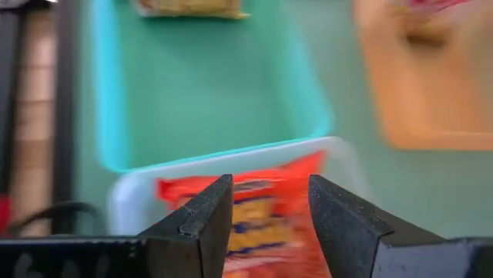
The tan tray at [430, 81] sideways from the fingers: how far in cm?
24.2 centimeters right

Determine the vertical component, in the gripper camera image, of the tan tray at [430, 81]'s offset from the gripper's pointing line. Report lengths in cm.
1.6 centimeters up

